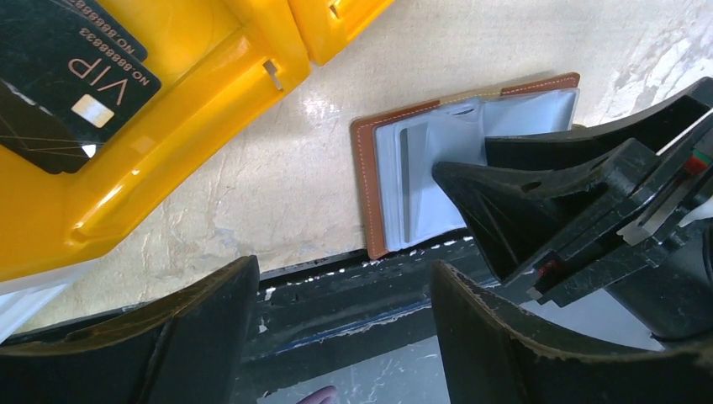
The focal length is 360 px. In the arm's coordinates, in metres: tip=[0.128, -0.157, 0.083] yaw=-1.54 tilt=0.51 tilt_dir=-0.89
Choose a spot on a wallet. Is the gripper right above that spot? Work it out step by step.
Wallet: at (414, 136)
Spot straight below the gripper: (292, 183)
Gap right in the picture ≈ 0.073 m
Gap up in the picture ≈ 0.022 m
Picture right, in the arm's axes = (cos(yaw), sin(yaw)) = (cos(-1.54), sin(-1.54)) = (0.031, -1.000)
Picture up, in the arm's axes = (-sin(yaw), cos(yaw)) = (1.000, 0.031)
Move = gap right × picture right + gap up × picture up = 0.073 × (0.031, -1.000) + 0.022 × (1.000, 0.031) = (0.024, -0.072) m
Goal = tip + move = (0.128, -0.157) + (0.024, -0.072) = (0.152, -0.229) m
Distance to move = √(0.024² + (-0.072)²) = 0.076 m
Lined up (within 0.02 m)? 0.076 ≥ 0.02, so no
